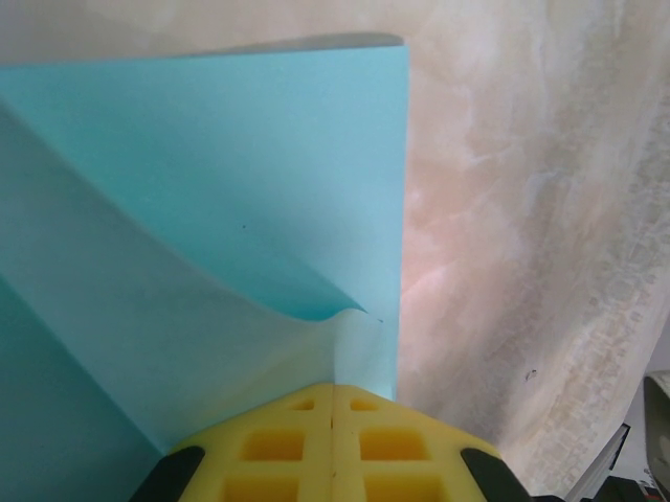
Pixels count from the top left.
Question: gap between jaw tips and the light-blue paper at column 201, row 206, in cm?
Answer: about 5.7 cm

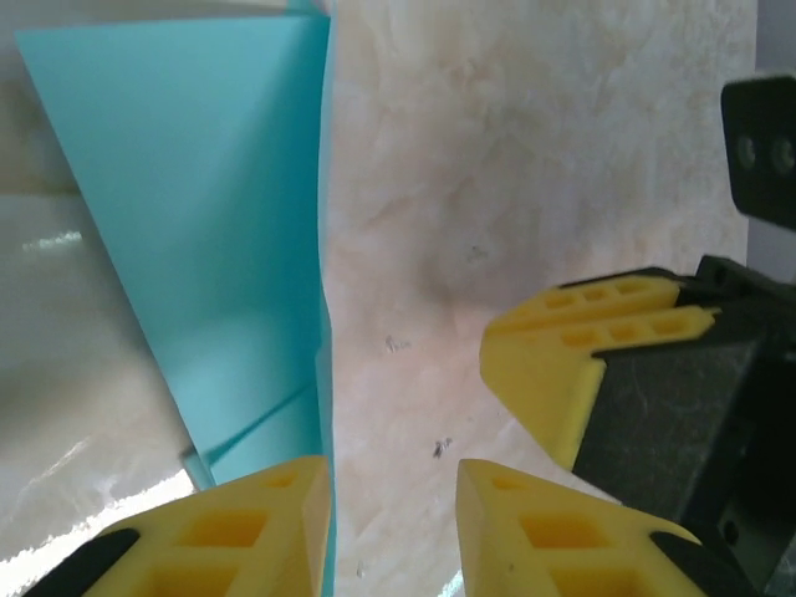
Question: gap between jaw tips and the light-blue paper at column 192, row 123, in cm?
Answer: about 9.6 cm

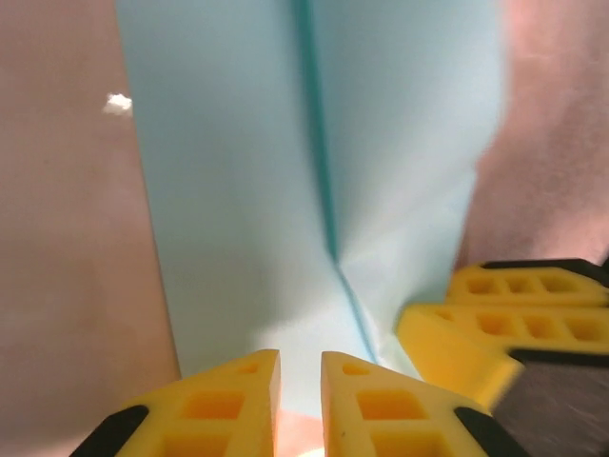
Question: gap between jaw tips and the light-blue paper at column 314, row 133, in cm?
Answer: about 5.7 cm

